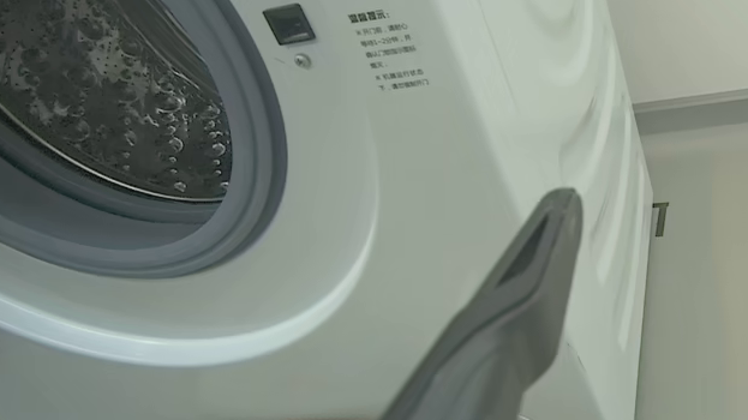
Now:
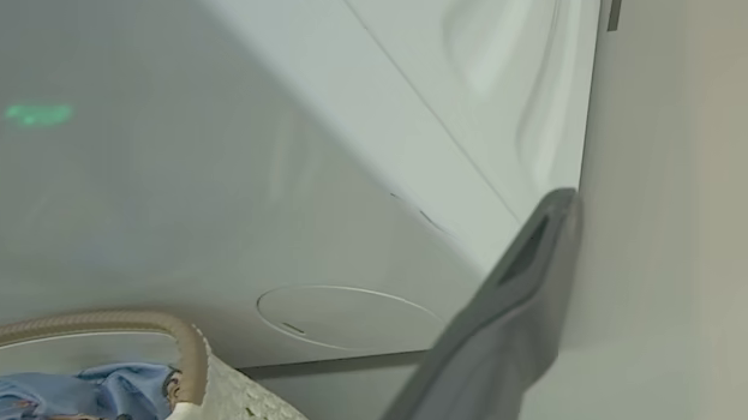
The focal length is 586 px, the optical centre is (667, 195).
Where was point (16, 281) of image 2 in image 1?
[274, 390]
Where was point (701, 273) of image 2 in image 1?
out of view
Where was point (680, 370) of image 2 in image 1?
out of view
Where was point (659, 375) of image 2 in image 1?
out of view
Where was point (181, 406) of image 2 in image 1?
out of view
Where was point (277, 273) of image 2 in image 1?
hidden
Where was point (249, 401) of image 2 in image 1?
out of view
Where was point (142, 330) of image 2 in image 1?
out of view
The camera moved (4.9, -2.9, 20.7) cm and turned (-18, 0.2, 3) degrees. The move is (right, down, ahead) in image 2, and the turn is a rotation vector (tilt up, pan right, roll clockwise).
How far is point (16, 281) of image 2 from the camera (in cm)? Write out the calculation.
In image 1: (274, 390)
Lens distortion: too large to triangulate
Depth by eye: about 34.0 cm
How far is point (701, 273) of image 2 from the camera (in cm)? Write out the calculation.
In image 1: out of view, so can't triangulate
Depth by eye: about 47.6 cm
